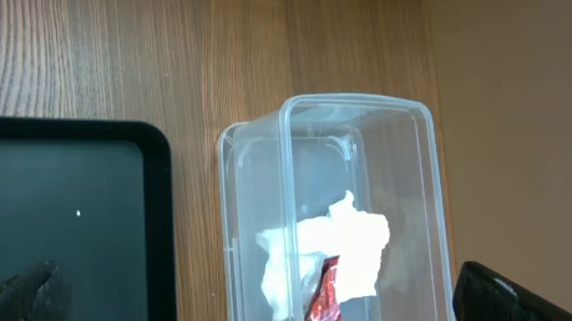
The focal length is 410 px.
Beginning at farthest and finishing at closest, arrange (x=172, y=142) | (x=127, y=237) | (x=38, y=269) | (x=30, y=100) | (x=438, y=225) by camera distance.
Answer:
(x=438, y=225), (x=172, y=142), (x=127, y=237), (x=30, y=100), (x=38, y=269)

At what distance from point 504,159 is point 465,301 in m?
0.50

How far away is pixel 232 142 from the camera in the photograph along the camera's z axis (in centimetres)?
38.8

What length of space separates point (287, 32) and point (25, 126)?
28.0 cm

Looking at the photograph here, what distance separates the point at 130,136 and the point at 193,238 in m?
0.11

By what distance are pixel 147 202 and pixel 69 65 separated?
127 mm

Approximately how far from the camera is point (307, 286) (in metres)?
0.39

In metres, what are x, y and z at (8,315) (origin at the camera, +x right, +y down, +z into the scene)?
(-0.051, 0.029, 0.072)

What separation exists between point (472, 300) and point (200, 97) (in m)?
0.32

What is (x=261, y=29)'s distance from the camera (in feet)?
1.40

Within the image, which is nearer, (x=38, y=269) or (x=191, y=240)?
(x=38, y=269)

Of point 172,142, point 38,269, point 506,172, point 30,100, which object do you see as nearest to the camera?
point 38,269

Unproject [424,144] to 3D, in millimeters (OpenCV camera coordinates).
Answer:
(139, -16, 416)

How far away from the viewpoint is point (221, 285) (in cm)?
37.4

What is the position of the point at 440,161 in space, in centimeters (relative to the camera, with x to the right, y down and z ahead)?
(22.2, 0.0, 59.6)

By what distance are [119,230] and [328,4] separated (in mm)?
354

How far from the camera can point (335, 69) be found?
487 mm

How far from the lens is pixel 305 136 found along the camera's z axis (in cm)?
44.6

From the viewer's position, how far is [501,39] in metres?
0.53

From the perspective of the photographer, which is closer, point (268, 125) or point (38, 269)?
point (38, 269)

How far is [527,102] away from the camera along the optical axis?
509 millimetres

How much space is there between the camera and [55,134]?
295mm
